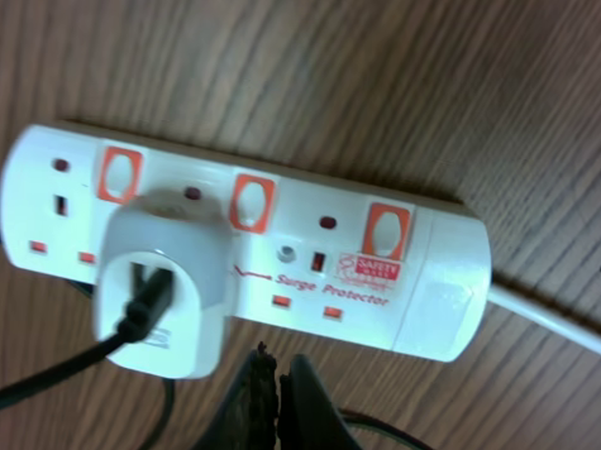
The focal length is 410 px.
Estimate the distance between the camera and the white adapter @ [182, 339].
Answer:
0.145 m.
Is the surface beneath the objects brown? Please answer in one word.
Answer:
Yes
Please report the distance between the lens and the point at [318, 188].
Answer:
0.161 m.
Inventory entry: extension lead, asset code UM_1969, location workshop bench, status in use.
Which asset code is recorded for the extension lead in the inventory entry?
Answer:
The recorded asset code is UM_1969.
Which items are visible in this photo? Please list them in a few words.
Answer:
Power strip, white adapter, cables, dark gripper, wood-grain surface.
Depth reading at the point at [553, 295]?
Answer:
0.194 m.
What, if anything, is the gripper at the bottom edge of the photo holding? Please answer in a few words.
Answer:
Nothing visible.
